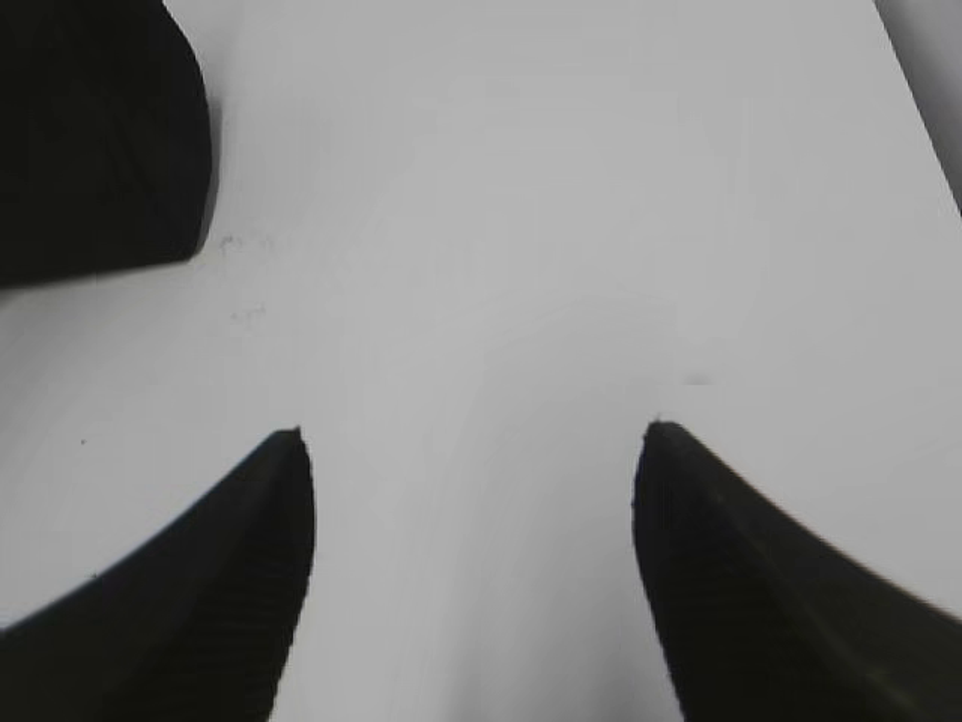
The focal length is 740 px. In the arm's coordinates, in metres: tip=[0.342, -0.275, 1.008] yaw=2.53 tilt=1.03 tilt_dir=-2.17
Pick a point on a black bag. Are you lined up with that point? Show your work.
Black bag: pixel (105, 158)
Where the gripper would land if lowered straight down: (487, 707)
Offset right in the picture ≈ -0.193 m
Offset up in the picture ≈ 0.253 m
Picture right, in the arm's axes = (cos(yaw), sin(yaw)) = (cos(2.53), sin(2.53)) = (-0.819, 0.574)
Picture up, in the arm's axes = (-sin(yaw), cos(yaw)) = (-0.574, -0.819)
Move = offset right × picture right + offset up × picture up = -0.193 × (-0.819, 0.574) + 0.253 × (-0.574, -0.819) = (0.013, -0.318) m
Target = tip + move = (0.342, -0.275) + (0.013, -0.318) = (0.355, -0.593) m
Length of the move = √(0.013² + (-0.318)²) = 0.318 m
Lined up (within 0.02 m)? 0.318 ≥ 0.02, so no
